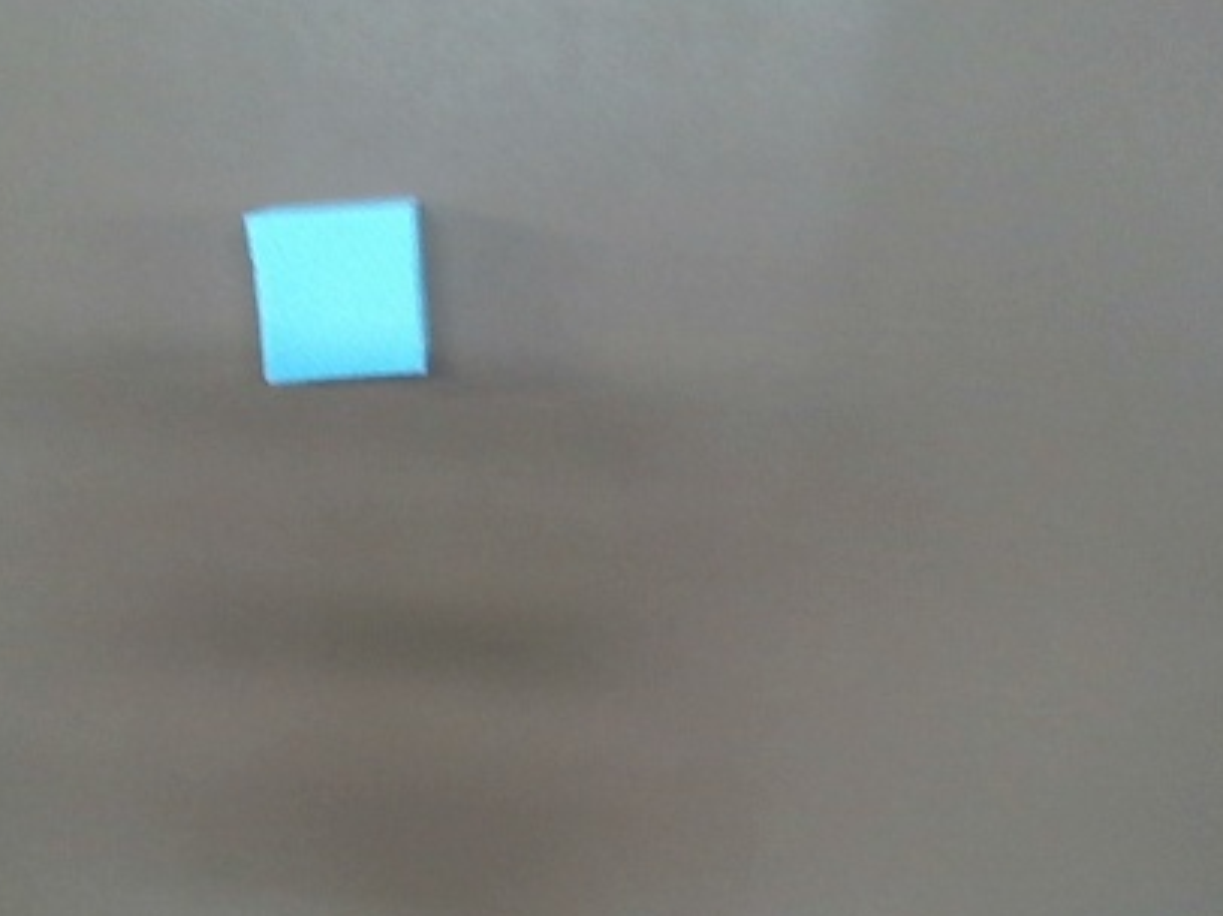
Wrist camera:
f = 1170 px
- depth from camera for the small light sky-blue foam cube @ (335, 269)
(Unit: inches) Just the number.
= 16.8
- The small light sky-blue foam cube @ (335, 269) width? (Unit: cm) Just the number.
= 6.1
